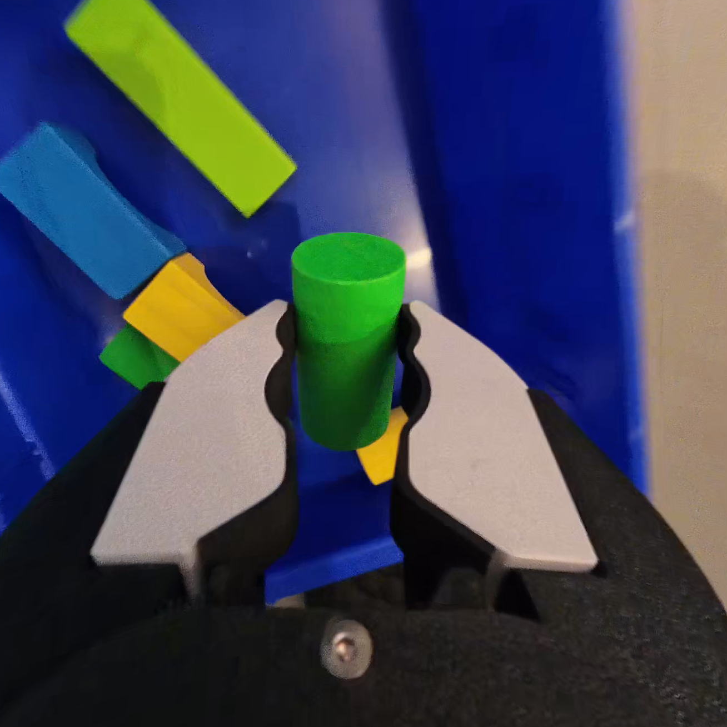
1. Guess how far the yellow block at pixel <179, 312> is from the lens.
Roughly 6.9 inches
2. Estimate the camera's range to the green cylinder block at pixel <345, 343>.
Roughly 4.7 inches
3. Tell me the distance from the camera to the blue bin at pixel <482, 32>.
Roughly 5.6 inches
4. Say the depth of point <256, 150>.
Roughly 6.8 inches
5. How far away does the blue arch block at pixel <80, 210> sit from the point where this was shot?
Roughly 6.2 inches
6. The yellow block at pixel <179, 312> is how far from point <562, 145>?
Roughly 5.7 inches
